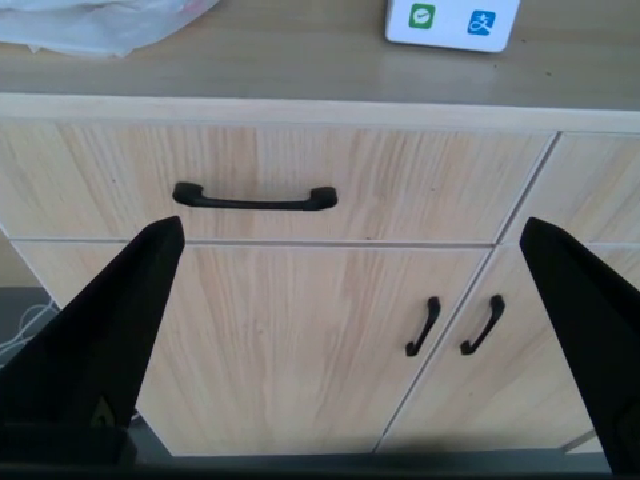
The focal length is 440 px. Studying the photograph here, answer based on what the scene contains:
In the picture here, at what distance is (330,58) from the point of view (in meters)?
0.31

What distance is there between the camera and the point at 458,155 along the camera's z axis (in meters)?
0.31

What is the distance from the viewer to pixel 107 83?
11.02 inches

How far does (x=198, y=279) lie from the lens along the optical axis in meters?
0.42

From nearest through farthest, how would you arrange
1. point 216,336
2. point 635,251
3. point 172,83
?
point 172,83, point 635,251, point 216,336

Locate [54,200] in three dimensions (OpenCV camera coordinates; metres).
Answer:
(-0.197, -0.029, 0.333)

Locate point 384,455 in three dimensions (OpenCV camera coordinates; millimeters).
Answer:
(143, 472, 965)

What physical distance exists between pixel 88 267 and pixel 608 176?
43.4 cm

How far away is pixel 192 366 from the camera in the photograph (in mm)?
579

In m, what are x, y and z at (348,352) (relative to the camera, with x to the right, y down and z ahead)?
(0.037, 0.142, 0.555)

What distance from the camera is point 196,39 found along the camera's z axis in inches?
12.68

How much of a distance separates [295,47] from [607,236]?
1.018 feet

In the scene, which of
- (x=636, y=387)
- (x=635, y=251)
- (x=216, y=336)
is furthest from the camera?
(x=216, y=336)

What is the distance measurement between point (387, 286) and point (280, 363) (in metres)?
0.21

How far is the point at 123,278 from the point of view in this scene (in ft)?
0.32

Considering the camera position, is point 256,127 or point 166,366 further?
point 166,366

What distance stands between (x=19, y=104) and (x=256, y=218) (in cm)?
16.7

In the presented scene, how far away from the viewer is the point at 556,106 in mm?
291

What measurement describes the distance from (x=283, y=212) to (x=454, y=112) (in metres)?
0.14

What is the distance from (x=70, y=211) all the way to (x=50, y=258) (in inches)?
2.88

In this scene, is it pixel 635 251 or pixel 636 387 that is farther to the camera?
pixel 635 251

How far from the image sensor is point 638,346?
0.08m

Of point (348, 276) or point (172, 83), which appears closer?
point (172, 83)
